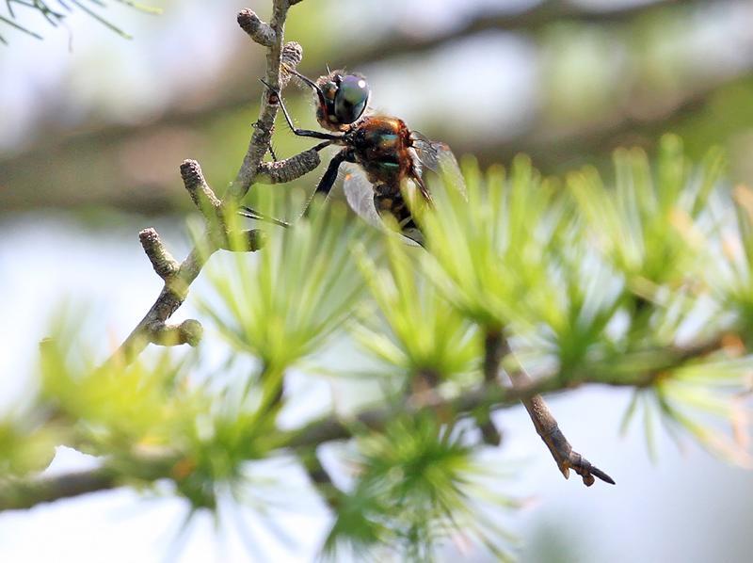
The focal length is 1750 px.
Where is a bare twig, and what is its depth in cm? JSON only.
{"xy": [546, 419], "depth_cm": 21.3}
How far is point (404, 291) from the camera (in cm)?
20.1
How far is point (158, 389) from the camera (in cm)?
18.9
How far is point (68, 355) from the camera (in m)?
0.185
